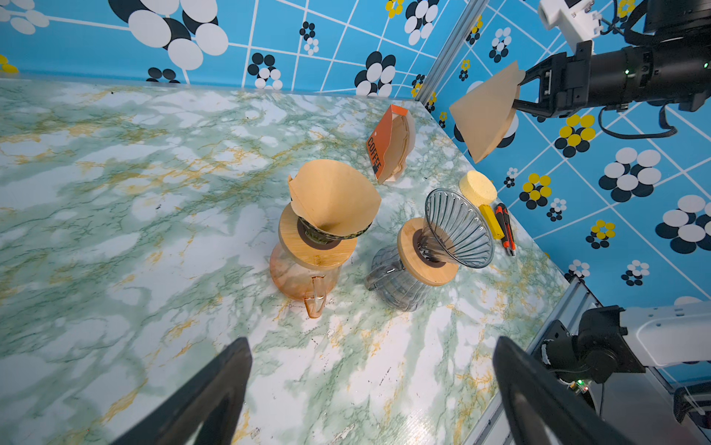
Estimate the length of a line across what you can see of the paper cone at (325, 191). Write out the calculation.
True span ≈ 9.3 cm
Edge pixels: (297, 174), (372, 221)
Span in the image = sqrt((372 - 297)^2 + (221 - 174)^2) = 89 px
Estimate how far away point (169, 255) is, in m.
0.319
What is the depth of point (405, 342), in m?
0.385
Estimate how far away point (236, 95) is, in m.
0.533
